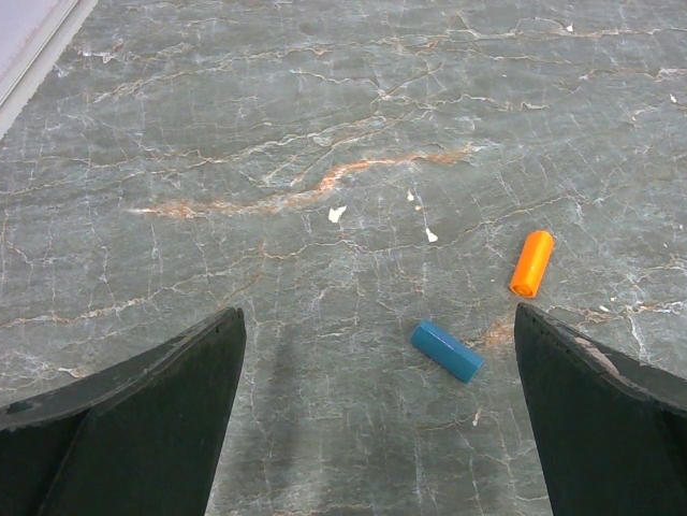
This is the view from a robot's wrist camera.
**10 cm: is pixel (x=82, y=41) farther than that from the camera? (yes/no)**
yes

